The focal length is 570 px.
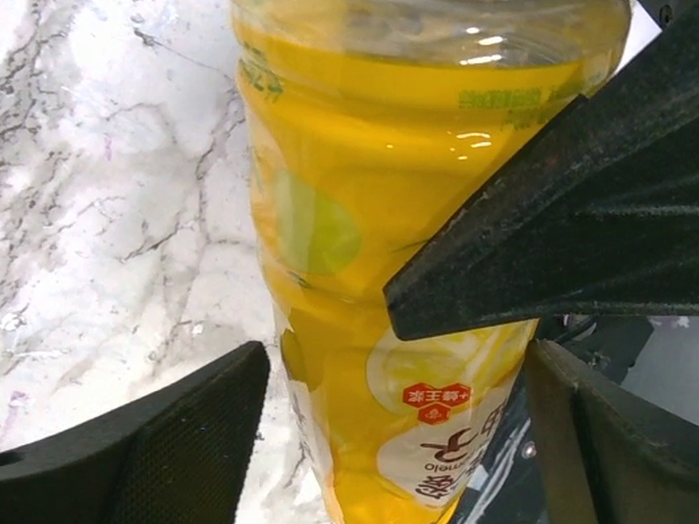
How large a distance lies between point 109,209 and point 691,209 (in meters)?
0.243

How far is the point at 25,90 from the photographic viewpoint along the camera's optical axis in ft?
0.813

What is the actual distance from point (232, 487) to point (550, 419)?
2.77 inches

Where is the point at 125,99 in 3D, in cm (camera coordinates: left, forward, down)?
(9.5, 26.2, -7.0)

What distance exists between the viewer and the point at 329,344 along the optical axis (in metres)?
0.116

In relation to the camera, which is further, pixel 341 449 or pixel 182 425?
pixel 341 449

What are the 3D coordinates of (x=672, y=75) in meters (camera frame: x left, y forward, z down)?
(-0.036, 0.061, -0.021)

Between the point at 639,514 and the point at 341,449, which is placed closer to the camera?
the point at 639,514

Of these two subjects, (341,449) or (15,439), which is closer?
(341,449)

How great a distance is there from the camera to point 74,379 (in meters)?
0.266

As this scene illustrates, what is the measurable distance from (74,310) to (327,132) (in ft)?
0.706

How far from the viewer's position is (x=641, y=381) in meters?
0.417

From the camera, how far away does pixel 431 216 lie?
0.289 feet

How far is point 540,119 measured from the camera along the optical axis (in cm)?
8.0

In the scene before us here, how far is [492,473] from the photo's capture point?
367 mm

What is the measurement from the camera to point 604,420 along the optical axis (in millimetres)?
86

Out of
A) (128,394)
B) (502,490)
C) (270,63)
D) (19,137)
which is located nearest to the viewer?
(270,63)

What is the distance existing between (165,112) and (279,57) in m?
0.202

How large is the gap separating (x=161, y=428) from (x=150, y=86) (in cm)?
21.0

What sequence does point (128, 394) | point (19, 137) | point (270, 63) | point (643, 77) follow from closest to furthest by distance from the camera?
point (643, 77) < point (270, 63) < point (19, 137) < point (128, 394)

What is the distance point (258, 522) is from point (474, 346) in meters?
0.242

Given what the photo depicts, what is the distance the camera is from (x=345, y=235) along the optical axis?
0.314ft

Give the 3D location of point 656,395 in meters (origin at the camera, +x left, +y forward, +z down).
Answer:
(-0.246, 0.427, 0.107)
